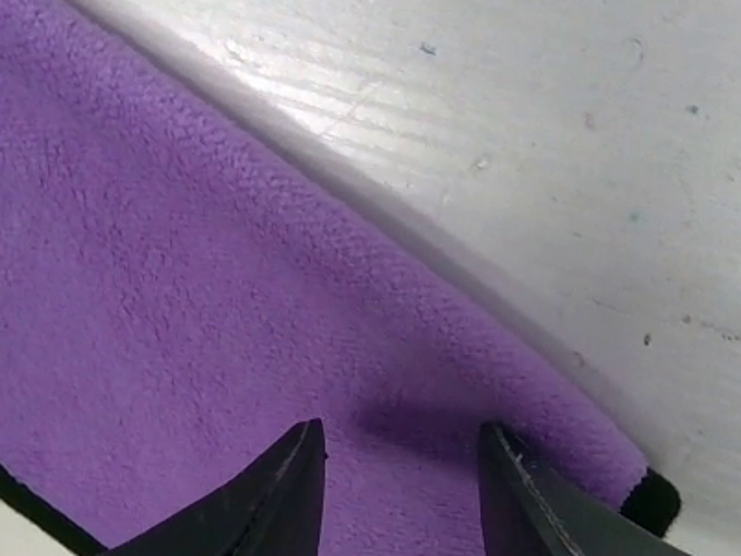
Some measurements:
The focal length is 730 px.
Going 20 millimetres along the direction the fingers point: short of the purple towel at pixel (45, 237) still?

yes

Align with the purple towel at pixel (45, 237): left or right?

left

